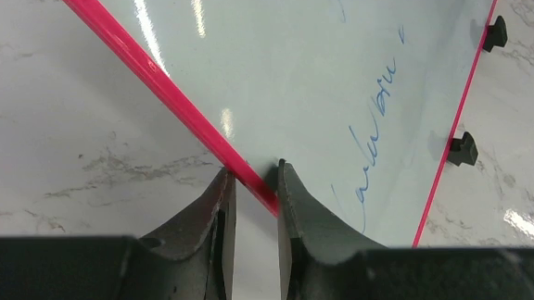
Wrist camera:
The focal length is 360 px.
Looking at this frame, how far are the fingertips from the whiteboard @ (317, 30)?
0.076 metres
